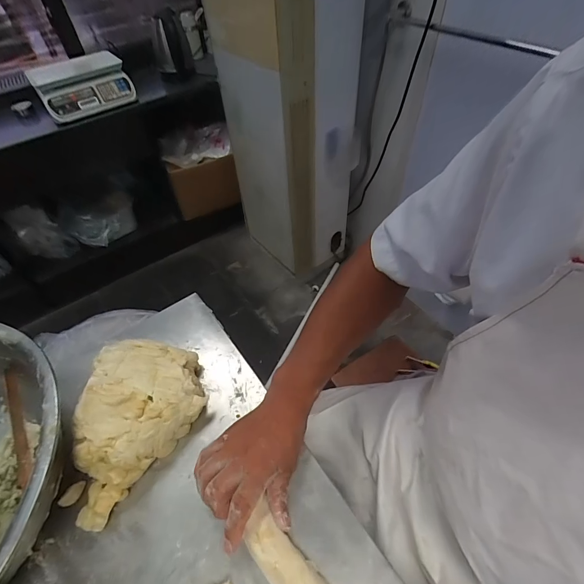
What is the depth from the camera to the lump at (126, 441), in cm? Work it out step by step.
Edges: (192, 351), (78, 527)
True span across the view ~ 26.8 cm
Span in the image = sqrt((192 - 78)**2 + (527 - 351)**2) = 210 px
Focal length ~ 340 px
Distance from the camera = focal length * true span / span in the image = 340 * 26.8 / 210 = 43.4 cm
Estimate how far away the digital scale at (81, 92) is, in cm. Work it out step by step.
Edges: (40, 99), (124, 72)
True span across the view ~ 36.9 cm
Span in the image = sqrt((124 - 40)**2 + (99 - 72)**2) = 88 px
Distance from the camera = focal length * true span / span in the image = 340 * 36.9 / 88 = 142.6 cm
